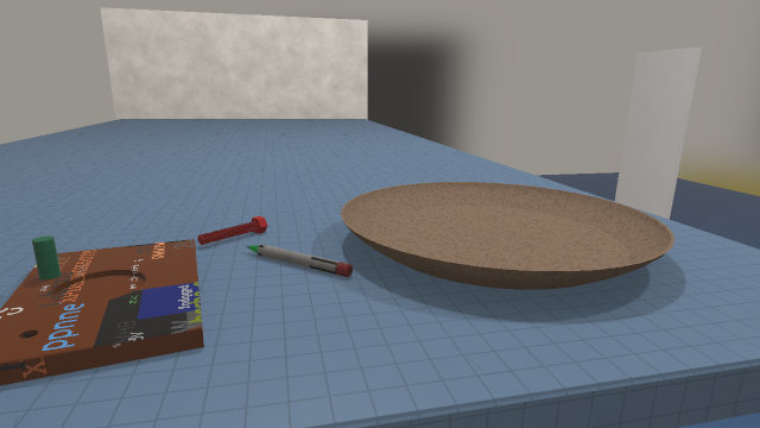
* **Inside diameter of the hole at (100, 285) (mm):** 44 millimetres
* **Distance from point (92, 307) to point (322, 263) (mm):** 124 millimetres
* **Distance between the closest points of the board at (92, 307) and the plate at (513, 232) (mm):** 97 millimetres
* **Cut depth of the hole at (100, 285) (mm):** 3 millimetres
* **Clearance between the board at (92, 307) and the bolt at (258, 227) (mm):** 7 millimetres
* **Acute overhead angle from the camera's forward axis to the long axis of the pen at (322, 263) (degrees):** 61 degrees
